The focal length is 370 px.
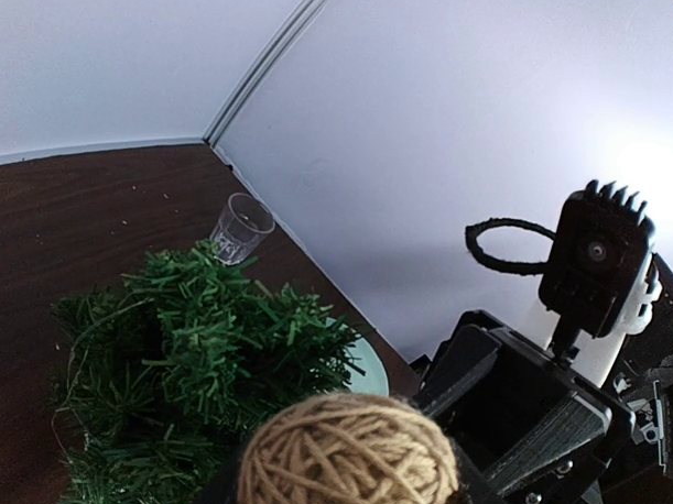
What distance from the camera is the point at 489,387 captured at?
14.9cm

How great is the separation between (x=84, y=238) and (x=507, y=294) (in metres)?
0.73

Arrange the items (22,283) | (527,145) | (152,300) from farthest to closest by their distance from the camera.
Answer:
(527,145)
(22,283)
(152,300)

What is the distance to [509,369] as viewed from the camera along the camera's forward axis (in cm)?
14.3

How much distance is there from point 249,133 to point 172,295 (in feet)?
2.38

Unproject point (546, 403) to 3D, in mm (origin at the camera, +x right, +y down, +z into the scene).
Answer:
(89, 63, 130)

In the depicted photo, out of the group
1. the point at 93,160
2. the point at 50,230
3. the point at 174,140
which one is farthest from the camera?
the point at 174,140

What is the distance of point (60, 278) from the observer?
35.1 cm

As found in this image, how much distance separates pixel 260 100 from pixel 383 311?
54.1 cm

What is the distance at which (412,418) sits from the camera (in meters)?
0.07

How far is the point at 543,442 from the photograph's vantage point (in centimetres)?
10.0

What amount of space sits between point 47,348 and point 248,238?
1.073ft

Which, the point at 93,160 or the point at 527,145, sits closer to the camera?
the point at 93,160

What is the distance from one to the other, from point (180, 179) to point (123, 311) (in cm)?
53.3

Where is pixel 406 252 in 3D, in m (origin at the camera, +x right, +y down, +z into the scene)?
(0.142, 0.001, 0.737)

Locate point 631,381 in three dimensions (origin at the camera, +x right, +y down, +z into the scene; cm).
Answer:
(17.2, 7.4, 15.9)

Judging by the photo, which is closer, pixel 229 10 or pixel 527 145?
pixel 229 10

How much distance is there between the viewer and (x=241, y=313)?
15.1cm

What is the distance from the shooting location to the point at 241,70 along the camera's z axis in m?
0.72

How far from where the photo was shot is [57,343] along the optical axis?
304 millimetres

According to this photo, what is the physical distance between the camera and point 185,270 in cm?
14.8

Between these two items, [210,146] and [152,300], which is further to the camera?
[210,146]

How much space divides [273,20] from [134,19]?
318 millimetres
